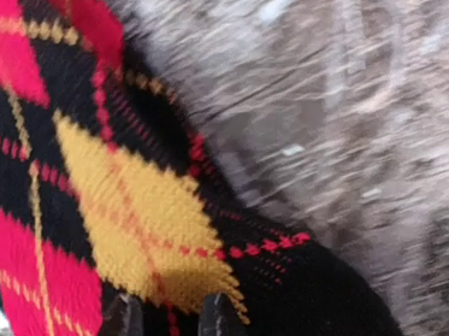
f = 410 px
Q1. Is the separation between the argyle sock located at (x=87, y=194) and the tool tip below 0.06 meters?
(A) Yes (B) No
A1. (A)

